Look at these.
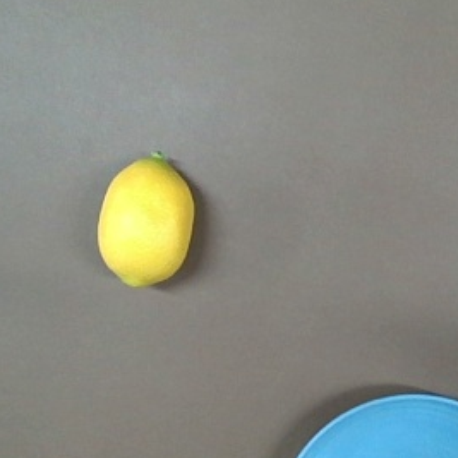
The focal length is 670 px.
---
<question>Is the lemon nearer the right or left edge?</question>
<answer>left</answer>
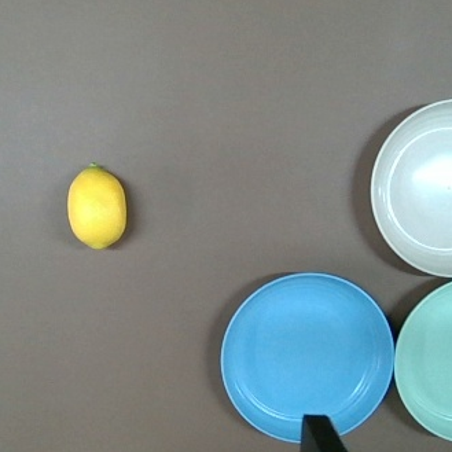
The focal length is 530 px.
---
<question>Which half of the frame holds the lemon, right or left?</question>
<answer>left</answer>
